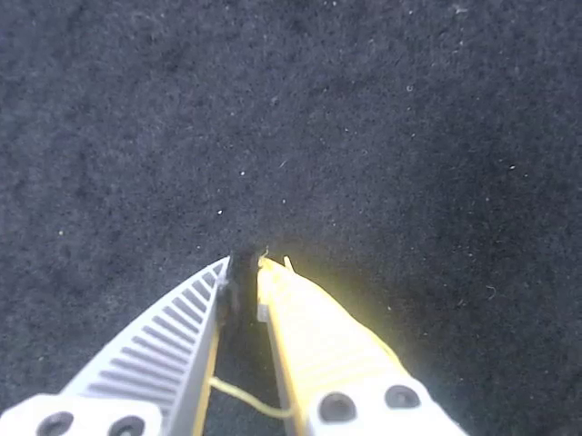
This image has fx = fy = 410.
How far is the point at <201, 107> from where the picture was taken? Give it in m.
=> Around 0.121 metres.
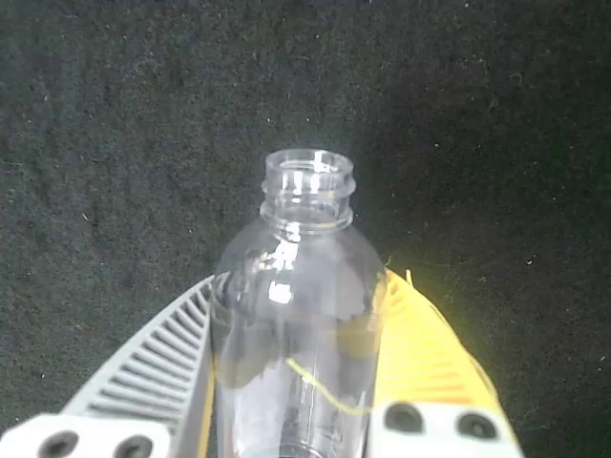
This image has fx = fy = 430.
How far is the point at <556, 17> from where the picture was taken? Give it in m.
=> Around 0.145 metres.
